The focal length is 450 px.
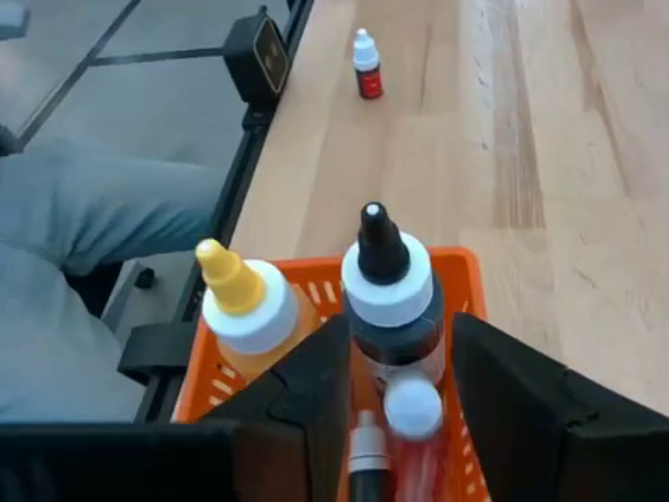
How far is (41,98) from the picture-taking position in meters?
2.145

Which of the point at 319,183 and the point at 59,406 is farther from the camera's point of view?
the point at 59,406

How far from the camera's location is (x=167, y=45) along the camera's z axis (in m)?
2.204

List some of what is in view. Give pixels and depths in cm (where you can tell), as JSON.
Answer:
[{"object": "pale wood table", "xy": [633, 183], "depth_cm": 24.7}, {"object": "small white-capped dropper bottle", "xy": [364, 64], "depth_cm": 31.4}, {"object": "orange basket", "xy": [318, 297]}, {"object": "yellow-capped bottle", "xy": [244, 292], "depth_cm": 13.2}]

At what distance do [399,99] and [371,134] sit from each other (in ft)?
0.133

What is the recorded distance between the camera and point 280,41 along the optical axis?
372 millimetres

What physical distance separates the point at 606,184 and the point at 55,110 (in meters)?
2.362

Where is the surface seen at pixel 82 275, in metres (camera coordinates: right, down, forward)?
(-0.398, 0.039, 0.728)

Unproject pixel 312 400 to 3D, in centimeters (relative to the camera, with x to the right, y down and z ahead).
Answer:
(-0.3, 2.1, 6.4)

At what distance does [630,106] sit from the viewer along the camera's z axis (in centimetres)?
28.0

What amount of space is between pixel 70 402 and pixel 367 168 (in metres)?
0.474

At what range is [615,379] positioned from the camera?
0.627ft

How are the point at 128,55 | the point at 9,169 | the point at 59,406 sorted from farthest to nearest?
1. the point at 128,55
2. the point at 9,169
3. the point at 59,406

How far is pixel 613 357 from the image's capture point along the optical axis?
0.197m

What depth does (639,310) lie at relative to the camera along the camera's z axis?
0.676 ft

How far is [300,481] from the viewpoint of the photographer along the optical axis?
5.6 cm

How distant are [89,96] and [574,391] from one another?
241.5 cm

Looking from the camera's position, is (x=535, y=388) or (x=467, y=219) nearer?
(x=535, y=388)
